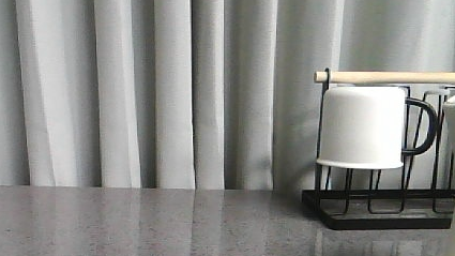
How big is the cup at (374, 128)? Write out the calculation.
Actual size ≈ 13.0 cm
Edge pixels: (321, 128), (436, 128)
Size in the image = 436 − 321 = 115 px
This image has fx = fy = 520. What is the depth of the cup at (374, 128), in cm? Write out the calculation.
Depth = focal length × actual size / size in the image = 520 × 13.0 / 115 = 58.8 cm
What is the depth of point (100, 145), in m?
0.780
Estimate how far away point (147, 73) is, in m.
0.770
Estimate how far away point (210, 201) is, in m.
0.731
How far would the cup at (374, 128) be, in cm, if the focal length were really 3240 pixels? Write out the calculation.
Depth = focal length × actual size / size in the image = 3240 × 13.0 / 115 = 366.3 cm
